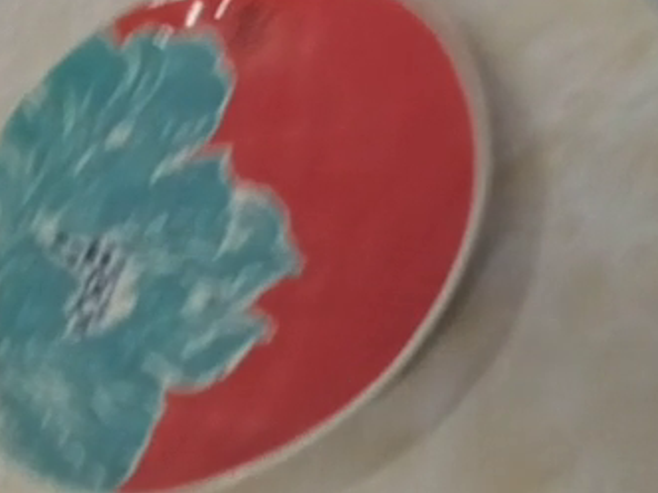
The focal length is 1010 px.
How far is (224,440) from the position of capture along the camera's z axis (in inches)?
11.58

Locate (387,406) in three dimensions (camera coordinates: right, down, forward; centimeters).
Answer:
(1.8, 4.8, 30.2)

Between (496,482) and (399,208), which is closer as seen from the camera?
(496,482)

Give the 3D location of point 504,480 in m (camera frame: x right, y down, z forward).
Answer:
(0.049, 0.065, 0.277)

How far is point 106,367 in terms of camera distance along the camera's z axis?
335 mm

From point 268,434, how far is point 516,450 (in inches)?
2.78

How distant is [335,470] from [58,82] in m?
0.203

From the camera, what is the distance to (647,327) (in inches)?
11.19

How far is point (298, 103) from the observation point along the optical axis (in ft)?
1.187

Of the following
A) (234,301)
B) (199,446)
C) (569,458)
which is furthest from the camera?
(234,301)

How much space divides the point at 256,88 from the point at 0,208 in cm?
11.2

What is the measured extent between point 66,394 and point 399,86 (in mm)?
153

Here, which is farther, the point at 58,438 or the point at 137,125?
the point at 137,125

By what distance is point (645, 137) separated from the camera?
316mm

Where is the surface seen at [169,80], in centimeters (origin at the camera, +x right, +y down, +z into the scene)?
(-6.3, -6.6, 39.2)

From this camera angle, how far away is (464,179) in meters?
0.302

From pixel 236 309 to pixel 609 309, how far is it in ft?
0.387

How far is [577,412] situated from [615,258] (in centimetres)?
5.0

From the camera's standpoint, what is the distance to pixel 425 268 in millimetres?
296

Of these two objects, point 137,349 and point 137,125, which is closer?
point 137,349

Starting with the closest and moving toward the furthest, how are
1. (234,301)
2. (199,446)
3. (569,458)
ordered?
1. (569,458)
2. (199,446)
3. (234,301)

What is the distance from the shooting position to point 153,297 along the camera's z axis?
1.128 ft

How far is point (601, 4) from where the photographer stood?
0.349 meters
